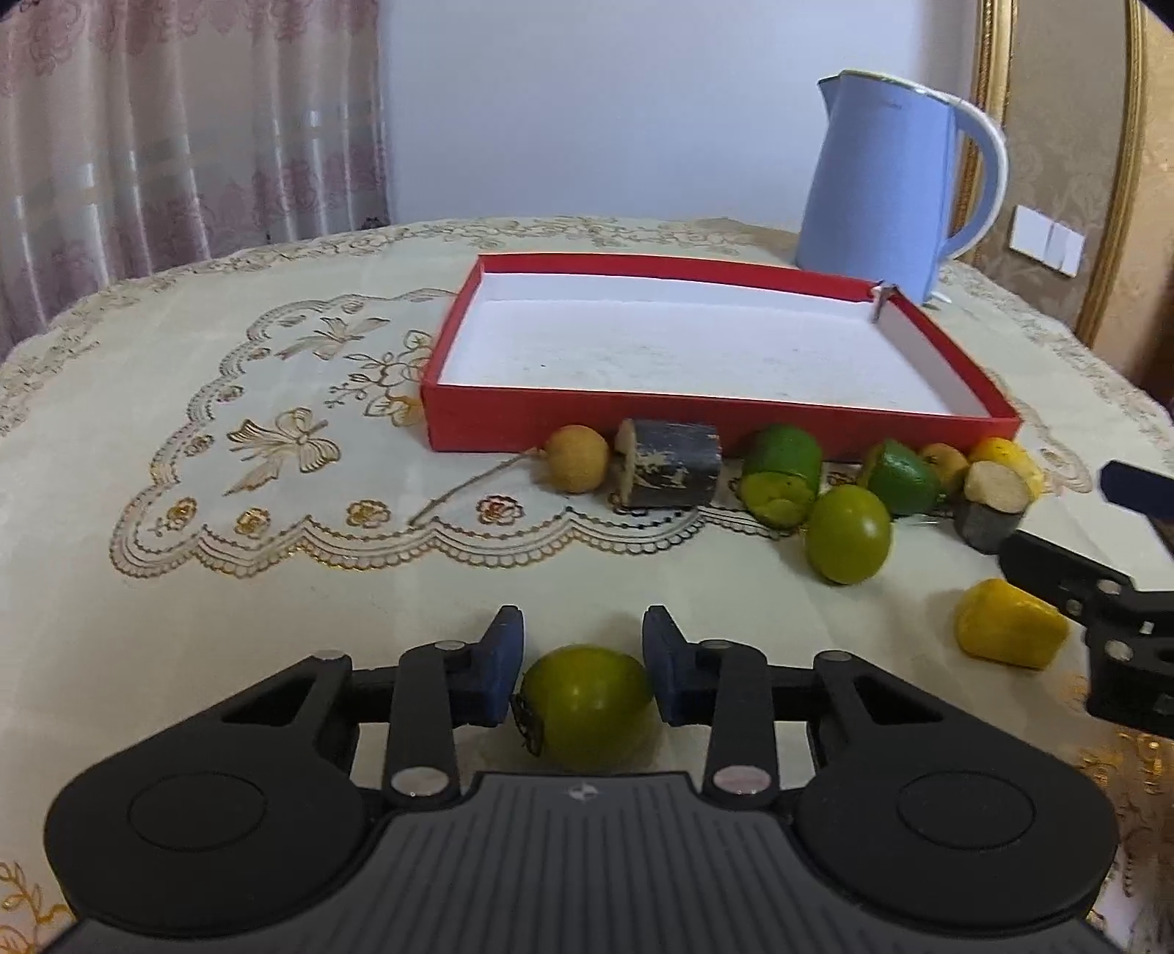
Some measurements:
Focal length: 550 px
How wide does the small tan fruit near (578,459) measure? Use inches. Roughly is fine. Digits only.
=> 1
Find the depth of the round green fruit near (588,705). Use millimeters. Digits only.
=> 117
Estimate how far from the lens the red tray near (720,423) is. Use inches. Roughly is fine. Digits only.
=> 9
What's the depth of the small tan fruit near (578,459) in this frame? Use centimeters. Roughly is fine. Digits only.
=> 21
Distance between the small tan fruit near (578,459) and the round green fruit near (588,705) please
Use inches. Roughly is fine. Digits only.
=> 4
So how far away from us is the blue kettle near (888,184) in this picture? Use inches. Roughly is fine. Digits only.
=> 15
